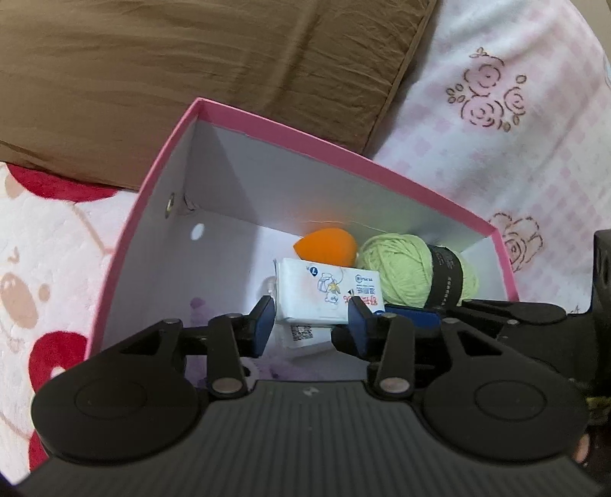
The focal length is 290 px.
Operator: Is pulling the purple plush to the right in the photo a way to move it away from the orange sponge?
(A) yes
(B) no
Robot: (B) no
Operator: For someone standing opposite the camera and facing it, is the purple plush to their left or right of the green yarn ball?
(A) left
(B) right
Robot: (B) right
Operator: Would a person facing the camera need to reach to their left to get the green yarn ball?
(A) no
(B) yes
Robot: (B) yes
